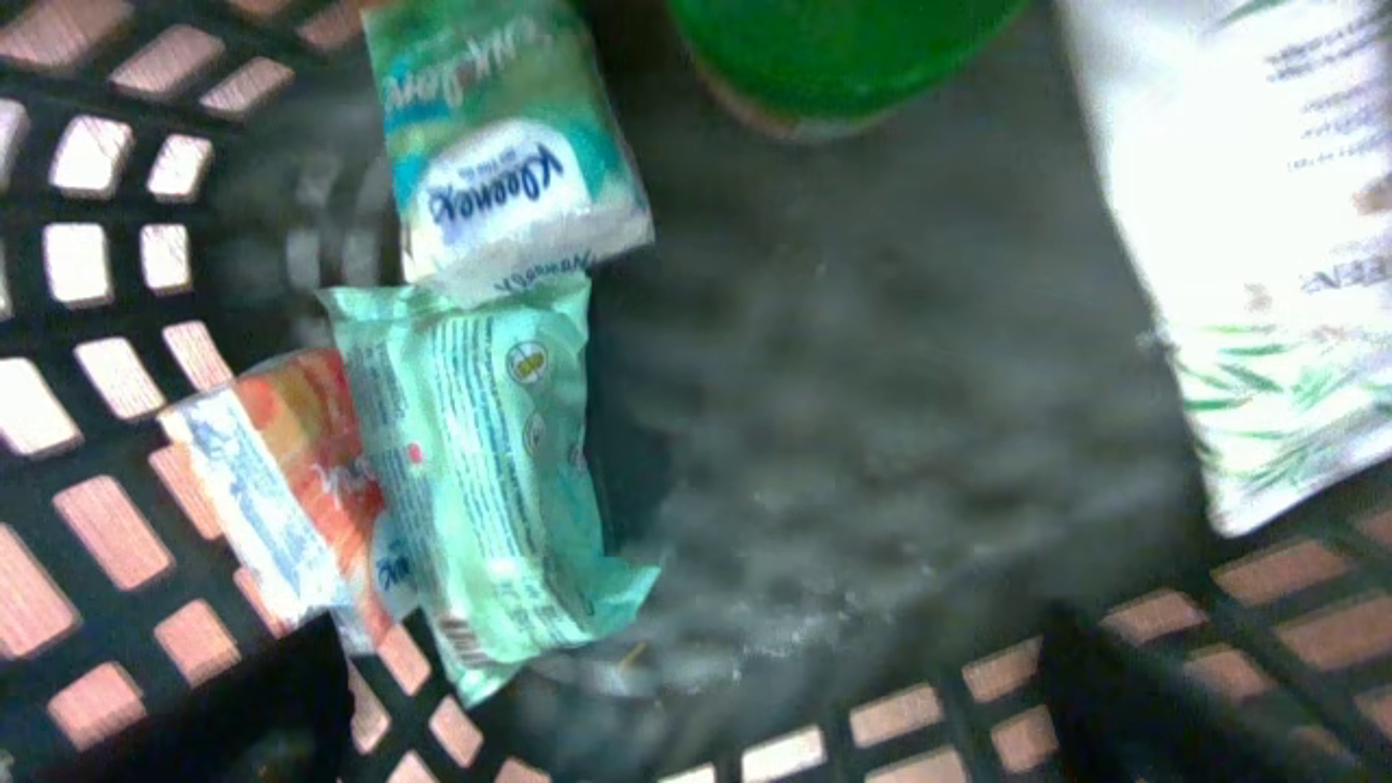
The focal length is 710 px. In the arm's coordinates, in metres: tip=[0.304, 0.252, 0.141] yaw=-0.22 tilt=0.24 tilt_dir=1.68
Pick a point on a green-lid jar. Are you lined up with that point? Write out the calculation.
Green-lid jar: pixel (814, 64)
Where the gripper would land: (728, 419)
Offset right in the picture ≈ 0.015 m
Offset up in the picture ≈ 0.080 m
Picture right, in the arm's axes = (cos(yaw), sin(yaw)) = (cos(-0.22), sin(-0.22)) = (0.976, -0.218)
Picture up, in the arm's axes = (-sin(yaw), cos(yaw)) = (0.218, 0.976)
Move = offset right × picture right + offset up × picture up = 0.015 × (0.976, -0.218) + 0.080 × (0.218, 0.976) = (0.032, 0.075) m
Target = tip + move = (0.304, 0.252) + (0.032, 0.075) = (0.336, 0.327) m
Length of the move = √(0.032² + 0.075²) = 0.082 m
Lined up (within 0.02 m)? 0.082 ≥ 0.02, so no
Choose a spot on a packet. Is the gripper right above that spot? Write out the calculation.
Packet: pixel (518, 192)
Where the gripper would land: (728, 419)
Offset right in the picture ≈ -0.043 m
Offset up in the picture ≈ 0.062 m
Picture right, in the arm's axes = (cos(yaw), sin(yaw)) = (cos(-0.22), sin(-0.22)) = (0.976, -0.218)
Picture up, in the arm's axes = (-sin(yaw), cos(yaw)) = (0.218, 0.976)
Move = offset right × picture right + offset up × picture up = -0.043 × (0.976, -0.218) + 0.062 × (0.218, 0.976) = (-0.028, 0.070) m
Target = tip + move = (0.304, 0.252) + (-0.028, 0.070) = (0.276, 0.322) m
Length of the move = √((-0.028)² + 0.070²) = 0.075 m
Lined up (within 0.02 m)? 0.075 ≥ 0.02, so no
